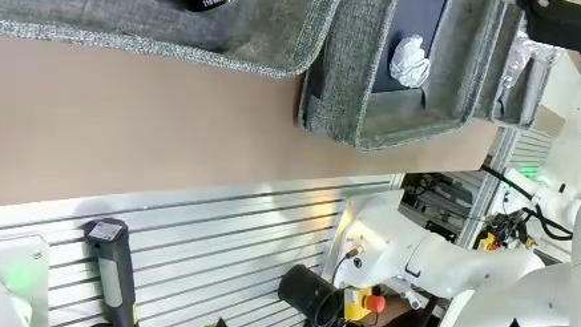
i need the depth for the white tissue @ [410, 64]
55.0 centimeters
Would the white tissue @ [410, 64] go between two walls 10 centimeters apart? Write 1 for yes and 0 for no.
1
